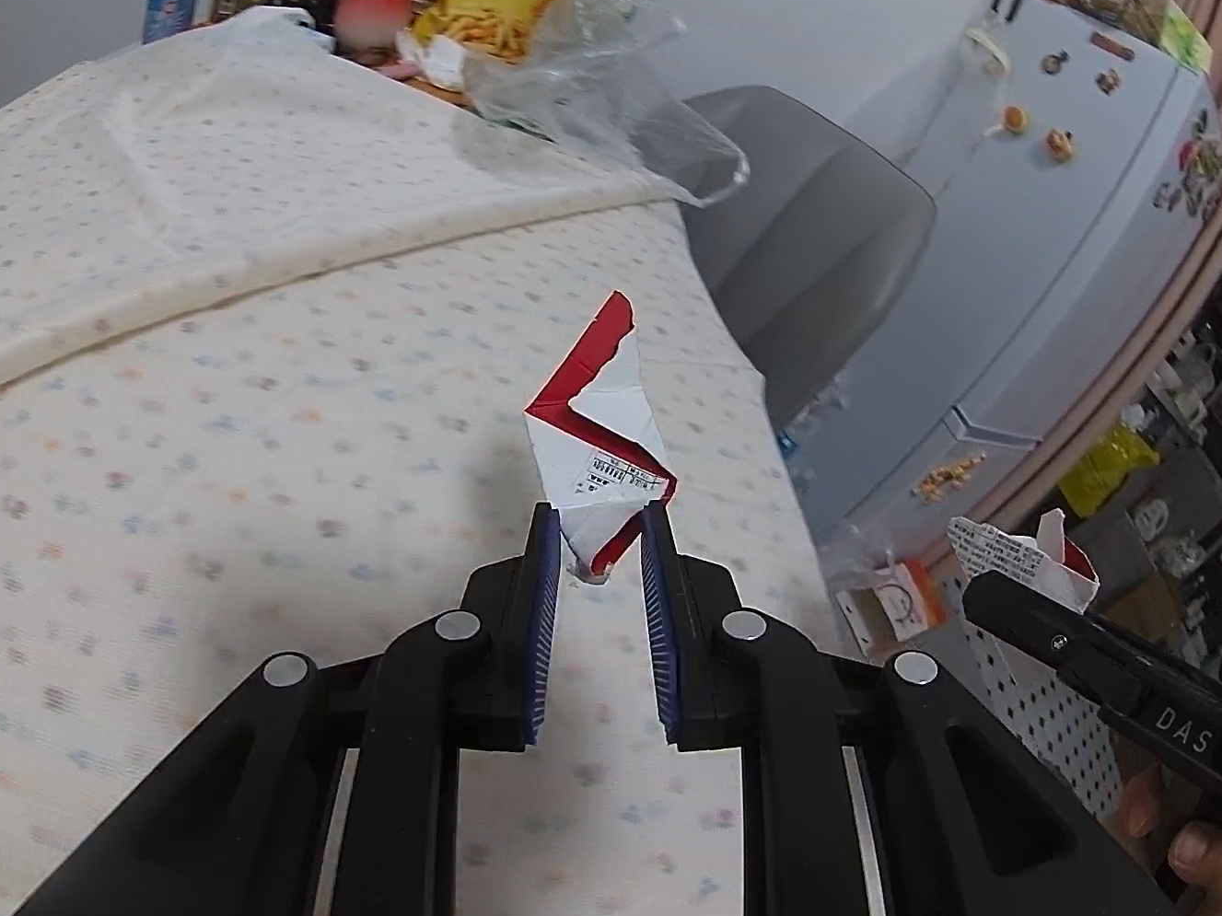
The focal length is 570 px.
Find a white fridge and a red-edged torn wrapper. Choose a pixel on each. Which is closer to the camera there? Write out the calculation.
White fridge: pixel (1053, 250), depth ≈ 74.6 cm
Red-edged torn wrapper: pixel (593, 429), depth ≈ 15.0 cm
Comparison: 15.0 < 74.6
Closer: red-edged torn wrapper
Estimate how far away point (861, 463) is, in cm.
113.1
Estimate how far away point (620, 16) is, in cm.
36.8
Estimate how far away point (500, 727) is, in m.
0.07
